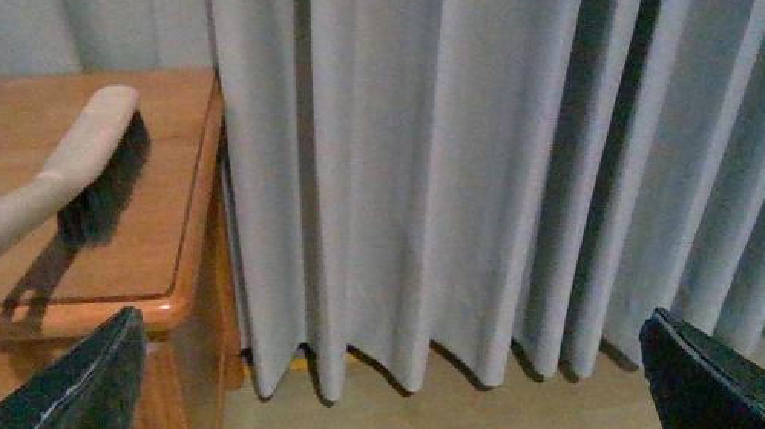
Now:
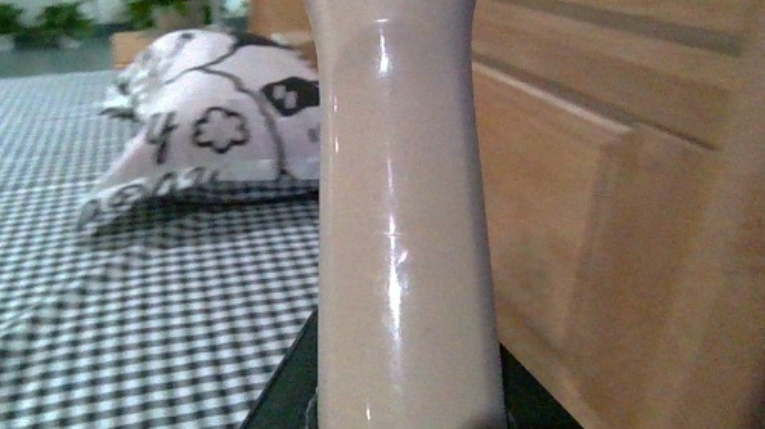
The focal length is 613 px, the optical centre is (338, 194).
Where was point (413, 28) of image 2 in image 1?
moved
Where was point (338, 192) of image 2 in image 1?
moved
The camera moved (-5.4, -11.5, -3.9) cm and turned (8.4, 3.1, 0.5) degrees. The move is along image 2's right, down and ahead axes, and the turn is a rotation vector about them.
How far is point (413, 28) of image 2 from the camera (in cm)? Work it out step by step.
Same point in image 1: it moved, so can't triangulate
Estimated depth ~ 9.2 cm
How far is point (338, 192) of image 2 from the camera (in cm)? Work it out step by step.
Same point in image 1: it moved, so can't triangulate
Estimated depth ~ 8.6 cm
